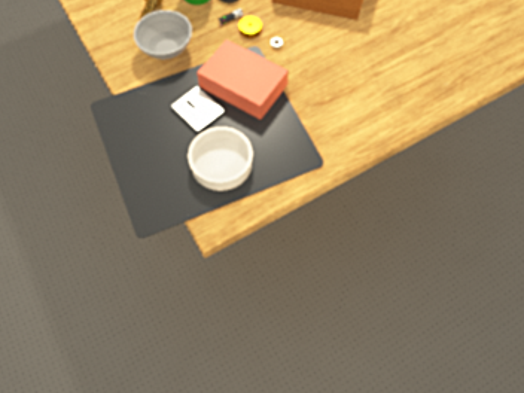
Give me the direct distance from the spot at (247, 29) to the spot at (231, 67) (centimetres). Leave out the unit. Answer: 12.3
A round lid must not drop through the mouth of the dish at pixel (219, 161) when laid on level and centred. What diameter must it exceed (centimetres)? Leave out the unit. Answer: 9.6
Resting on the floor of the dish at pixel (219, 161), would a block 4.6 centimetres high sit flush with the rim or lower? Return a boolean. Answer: False
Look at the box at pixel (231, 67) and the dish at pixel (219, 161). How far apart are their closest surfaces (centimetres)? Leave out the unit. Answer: 5.8
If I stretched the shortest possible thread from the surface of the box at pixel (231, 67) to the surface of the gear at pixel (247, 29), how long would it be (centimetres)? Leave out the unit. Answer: 5.2
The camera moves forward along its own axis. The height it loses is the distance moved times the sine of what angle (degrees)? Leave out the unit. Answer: 64
